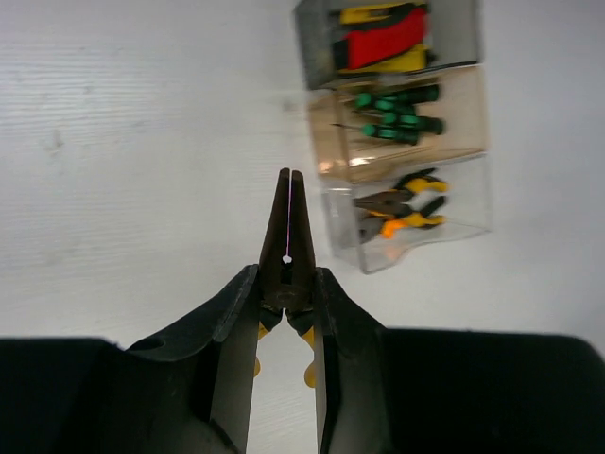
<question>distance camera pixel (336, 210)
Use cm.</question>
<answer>37.6 centimeters</answer>
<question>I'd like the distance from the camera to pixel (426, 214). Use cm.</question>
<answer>41.1 centimeters</answer>
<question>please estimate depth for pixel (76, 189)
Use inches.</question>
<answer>11.2 inches</answer>
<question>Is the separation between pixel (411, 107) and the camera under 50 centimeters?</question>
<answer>yes</answer>
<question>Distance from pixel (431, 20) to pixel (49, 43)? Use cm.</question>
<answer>34.1 centimeters</answer>
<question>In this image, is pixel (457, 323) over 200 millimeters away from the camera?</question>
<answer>yes</answer>
